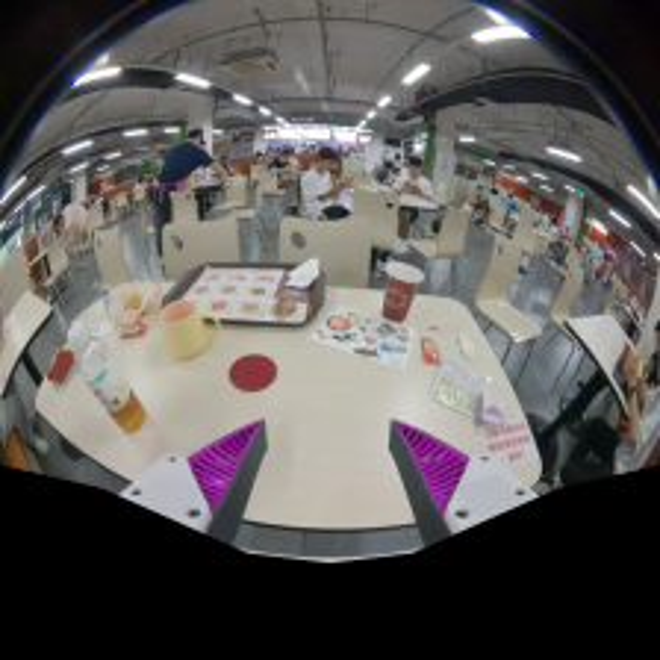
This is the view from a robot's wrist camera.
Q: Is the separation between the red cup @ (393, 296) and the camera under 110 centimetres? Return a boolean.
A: true
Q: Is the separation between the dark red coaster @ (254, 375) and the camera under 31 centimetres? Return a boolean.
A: false
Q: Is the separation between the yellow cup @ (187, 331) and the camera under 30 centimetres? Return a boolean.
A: false
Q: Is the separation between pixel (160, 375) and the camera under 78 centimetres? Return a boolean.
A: true
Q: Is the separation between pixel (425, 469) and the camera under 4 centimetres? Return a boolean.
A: false
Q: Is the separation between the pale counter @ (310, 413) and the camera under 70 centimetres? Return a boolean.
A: true
